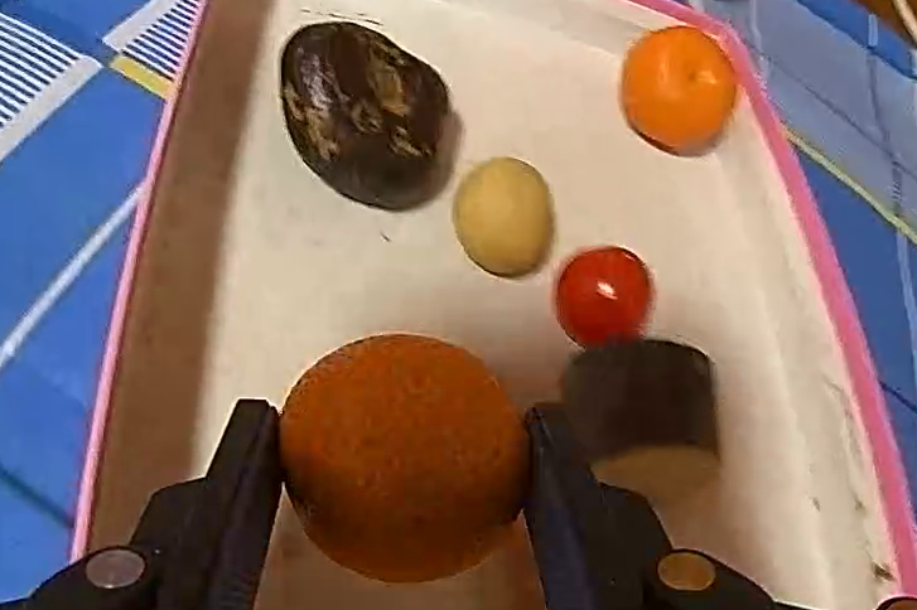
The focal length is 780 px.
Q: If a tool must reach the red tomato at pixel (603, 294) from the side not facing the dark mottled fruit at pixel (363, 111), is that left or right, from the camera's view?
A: Right
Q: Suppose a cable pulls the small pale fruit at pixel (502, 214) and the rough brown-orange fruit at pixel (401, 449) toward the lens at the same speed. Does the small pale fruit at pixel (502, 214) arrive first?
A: No
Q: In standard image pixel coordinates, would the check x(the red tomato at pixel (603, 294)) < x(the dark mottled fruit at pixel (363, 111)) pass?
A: No
